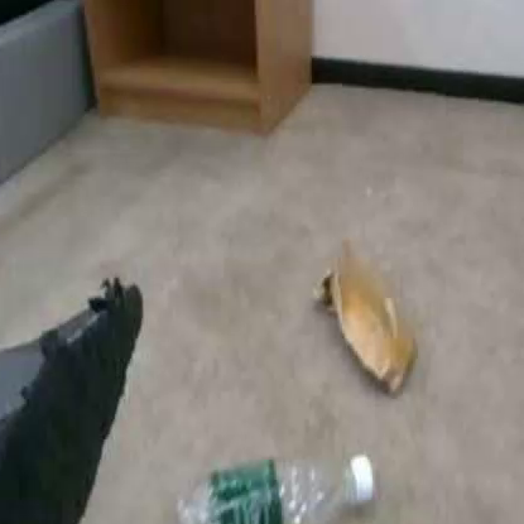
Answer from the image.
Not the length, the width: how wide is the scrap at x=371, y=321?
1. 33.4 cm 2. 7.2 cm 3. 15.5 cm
2.
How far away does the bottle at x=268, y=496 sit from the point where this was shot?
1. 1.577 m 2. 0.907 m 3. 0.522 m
3.
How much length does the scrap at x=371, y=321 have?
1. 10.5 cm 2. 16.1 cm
2.
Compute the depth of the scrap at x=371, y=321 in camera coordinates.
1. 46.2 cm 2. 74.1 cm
2.
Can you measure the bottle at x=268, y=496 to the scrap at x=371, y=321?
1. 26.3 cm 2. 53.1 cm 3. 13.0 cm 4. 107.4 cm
1.
